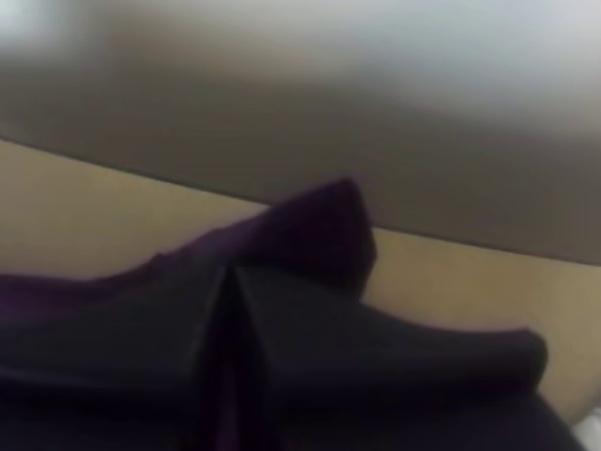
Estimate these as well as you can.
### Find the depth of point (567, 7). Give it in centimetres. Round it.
The estimated depth of point (567, 7) from the camera is 26cm.

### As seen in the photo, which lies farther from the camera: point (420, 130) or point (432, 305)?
When point (420, 130) and point (432, 305) are compared by camera distance, the farther is point (420, 130).

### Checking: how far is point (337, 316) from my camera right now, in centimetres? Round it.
Point (337, 316) appears at a camera distance of 6cm.

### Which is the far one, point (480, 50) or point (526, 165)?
Between point (480, 50) and point (526, 165), the greater distance from the camera belongs to point (526, 165).

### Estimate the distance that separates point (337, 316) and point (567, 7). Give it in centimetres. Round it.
Measured point to point, point (337, 316) and point (567, 7) are 32cm apart.

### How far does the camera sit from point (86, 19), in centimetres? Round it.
Along the camera's viewing axis, point (86, 19) is 38cm out.

